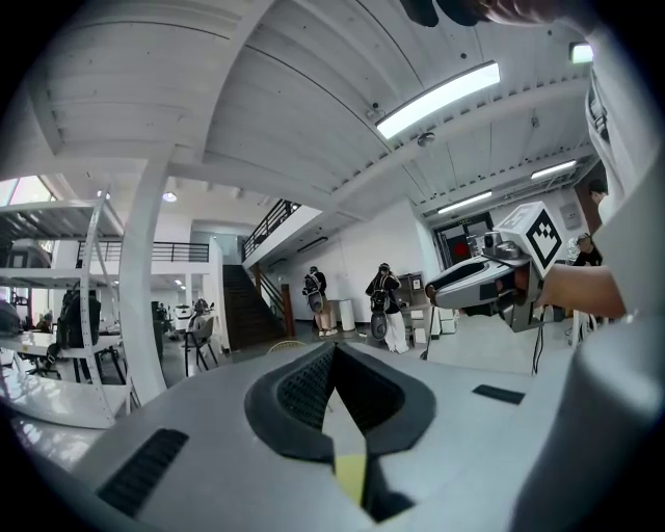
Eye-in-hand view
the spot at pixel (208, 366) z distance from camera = 172 centimeters
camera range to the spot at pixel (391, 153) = 172 centimeters
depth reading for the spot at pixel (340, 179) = 217 centimeters
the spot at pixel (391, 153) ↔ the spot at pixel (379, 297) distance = 216 centimeters
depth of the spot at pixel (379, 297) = 252 centimeters
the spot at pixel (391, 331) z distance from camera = 239 centimeters
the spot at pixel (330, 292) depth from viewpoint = 417 centimeters
